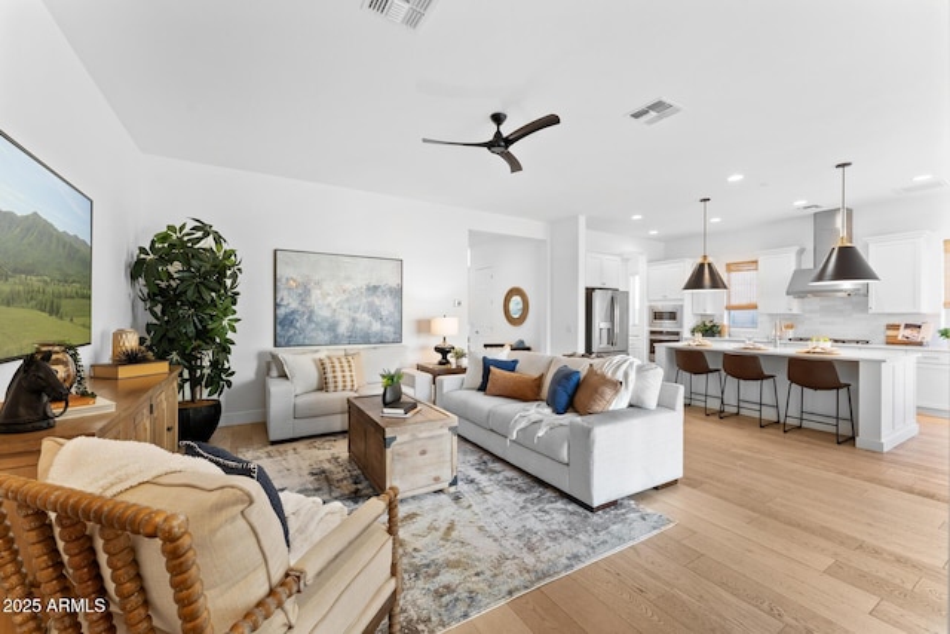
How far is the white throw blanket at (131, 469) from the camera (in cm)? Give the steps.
Edge pixels: (40, 456), (225, 474)
Actual size ~ 39.7 cm
Size in pixels = sqrt((225 - 40)**2 + (474 - 456)**2) = 186 px
Focal length ~ 420 px
Depth = focal length * actual size / size in pixels = 420 * 39.7 / 186 = 89.6 cm
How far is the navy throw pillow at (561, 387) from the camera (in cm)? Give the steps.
Edge pixels: (570, 367), (553, 412)
Actual size ~ 37.9 cm
Size in pixels = sqrt((570 - 553)**2 + (412 - 367)**2) = 48 px
Depth = focal length * actual size / size in pixels = 420 * 37.9 / 48 = 331.6 cm
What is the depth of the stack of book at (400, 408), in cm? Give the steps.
Edge pixels: (381, 409), (419, 409)
Actual size ~ 26.4 cm
Size in pixels = 419 - 381 = 38 px
Depth = focal length * actual size / size in pixels = 420 * 26.4 / 38 = 291.8 cm
